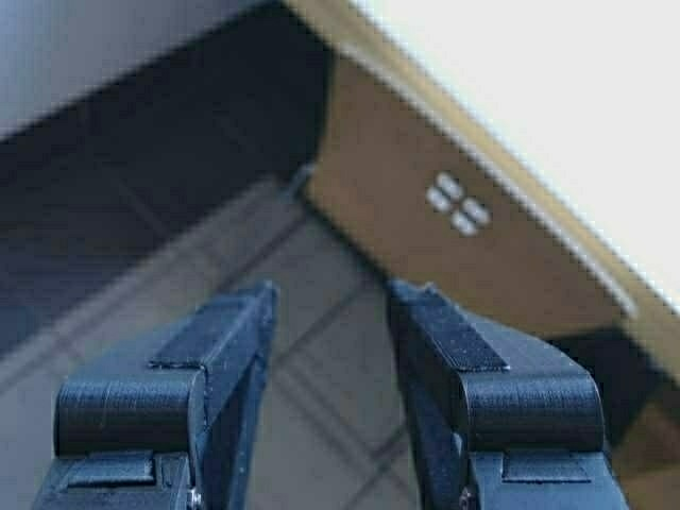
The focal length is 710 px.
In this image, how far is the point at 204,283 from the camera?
4.431 feet

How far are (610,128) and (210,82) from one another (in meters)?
0.95

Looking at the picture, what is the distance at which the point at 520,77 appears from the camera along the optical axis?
85.1 centimetres

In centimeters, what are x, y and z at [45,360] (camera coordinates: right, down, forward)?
(-51.4, 14.9, 122.0)

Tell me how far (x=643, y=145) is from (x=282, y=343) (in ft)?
2.43

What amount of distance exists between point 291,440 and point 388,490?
0.20 m

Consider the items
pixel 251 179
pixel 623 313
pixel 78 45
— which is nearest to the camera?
pixel 623 313

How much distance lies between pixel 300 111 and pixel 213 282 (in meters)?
0.46

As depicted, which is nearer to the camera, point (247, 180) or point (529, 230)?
point (529, 230)

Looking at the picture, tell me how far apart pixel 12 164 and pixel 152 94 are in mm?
330

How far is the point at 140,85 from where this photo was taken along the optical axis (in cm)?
138.5

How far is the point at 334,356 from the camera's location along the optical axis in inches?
53.55

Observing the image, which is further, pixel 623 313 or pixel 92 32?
pixel 92 32

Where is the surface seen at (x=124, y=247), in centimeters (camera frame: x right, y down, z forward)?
(-41.0, -5.3, 133.1)

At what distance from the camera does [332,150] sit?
2.950ft

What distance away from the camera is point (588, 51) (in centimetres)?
82.7

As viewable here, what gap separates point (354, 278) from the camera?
4.503 feet

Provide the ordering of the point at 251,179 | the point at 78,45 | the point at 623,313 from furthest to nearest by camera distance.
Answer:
1. the point at 251,179
2. the point at 78,45
3. the point at 623,313

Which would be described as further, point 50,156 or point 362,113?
point 50,156

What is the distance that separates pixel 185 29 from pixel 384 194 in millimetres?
662

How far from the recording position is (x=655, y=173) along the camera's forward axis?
0.83m

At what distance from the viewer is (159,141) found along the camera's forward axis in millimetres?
1435

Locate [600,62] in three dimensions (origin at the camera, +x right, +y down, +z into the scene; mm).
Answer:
(305, -251, 830)
